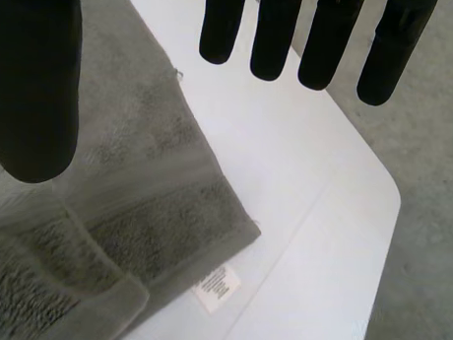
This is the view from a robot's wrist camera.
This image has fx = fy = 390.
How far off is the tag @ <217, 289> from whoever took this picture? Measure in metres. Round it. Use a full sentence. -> From the viewpoint of this photo, the tag @ <217, 289> is 0.30 m away.
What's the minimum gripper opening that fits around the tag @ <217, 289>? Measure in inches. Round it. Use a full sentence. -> In reality, the tag @ <217, 289> is 1 in wide.
